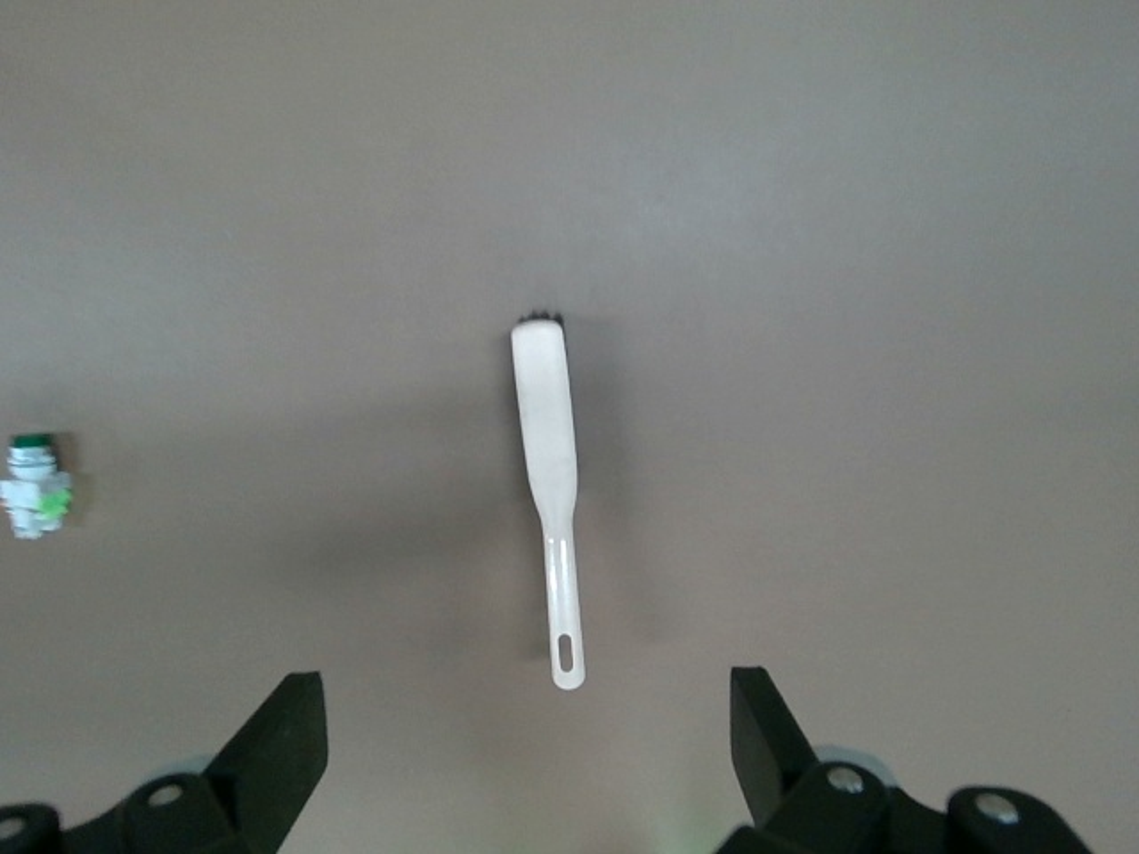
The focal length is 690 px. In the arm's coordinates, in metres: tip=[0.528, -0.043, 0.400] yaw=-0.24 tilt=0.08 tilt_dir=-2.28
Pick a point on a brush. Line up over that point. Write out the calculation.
Brush: pixel (549, 468)
Going straight down, the gripper lands at: (573, 415)
Error right in the picture ~ -0.018 m
Error up in the picture ~ -0.038 m
Picture right, in the arm's axes = (cos(yaw), sin(yaw)) = (cos(-0.24), sin(-0.24)) = (0.971, -0.238)
Picture up, in the arm's axes = (-sin(yaw), cos(yaw)) = (0.238, 0.971)
Move = error right * picture right + error up * picture up = -0.018 * (0.971, -0.238) + (-0.038) * (0.238, 0.971) = (-0.027, -0.033) m
Target = tip + move = (0.528, -0.043) + (-0.027, -0.033) = (0.501, -0.076) m
Distance to move = sqrt((-0.027)**2 + (-0.033)**2) = 0.043 m
Lined up before moving (within 0.02 m)? 0.043 >= 0.02, so no
